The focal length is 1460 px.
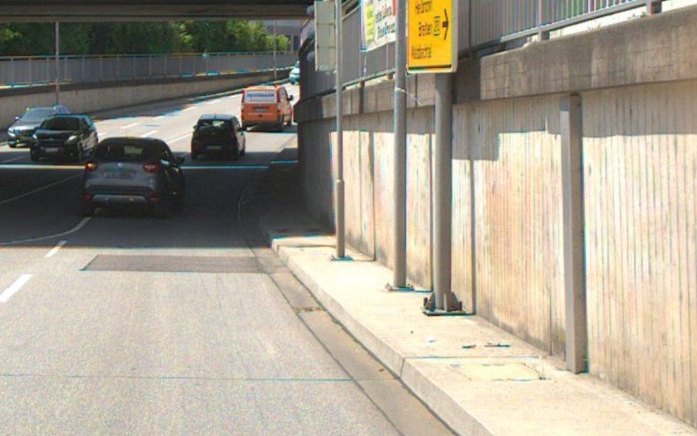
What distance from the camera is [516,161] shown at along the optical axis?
467 inches

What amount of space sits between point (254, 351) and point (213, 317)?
241 centimetres

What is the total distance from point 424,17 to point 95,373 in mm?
4815

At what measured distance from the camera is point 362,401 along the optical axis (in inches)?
378

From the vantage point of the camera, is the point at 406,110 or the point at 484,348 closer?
the point at 484,348

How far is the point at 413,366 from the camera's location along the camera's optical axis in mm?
10493

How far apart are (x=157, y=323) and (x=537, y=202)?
4313 mm

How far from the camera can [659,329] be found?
28.2ft

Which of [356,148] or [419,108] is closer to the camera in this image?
[419,108]

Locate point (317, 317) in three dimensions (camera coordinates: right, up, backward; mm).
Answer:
(-315, -943, -14649)

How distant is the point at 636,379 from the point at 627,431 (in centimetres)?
118

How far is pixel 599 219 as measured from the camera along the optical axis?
9.63 metres

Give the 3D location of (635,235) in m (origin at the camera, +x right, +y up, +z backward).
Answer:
(1.69, -0.10, -8.92)

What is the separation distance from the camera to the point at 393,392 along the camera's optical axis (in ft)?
32.9

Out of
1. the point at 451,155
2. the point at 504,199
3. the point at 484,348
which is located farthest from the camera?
the point at 451,155

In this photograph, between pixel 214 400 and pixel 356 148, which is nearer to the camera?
pixel 214 400

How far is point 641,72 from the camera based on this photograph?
820cm

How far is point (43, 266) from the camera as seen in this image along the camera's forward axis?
19401 mm

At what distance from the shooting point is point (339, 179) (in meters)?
23.5

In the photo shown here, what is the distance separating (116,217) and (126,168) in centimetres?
129

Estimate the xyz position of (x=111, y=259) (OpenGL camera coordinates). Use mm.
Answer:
(-3416, -582, -20878)

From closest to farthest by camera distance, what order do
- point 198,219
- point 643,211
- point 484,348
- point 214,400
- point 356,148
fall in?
point 643,211 < point 214,400 < point 484,348 < point 356,148 < point 198,219

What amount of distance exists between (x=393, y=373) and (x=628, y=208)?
2608 mm
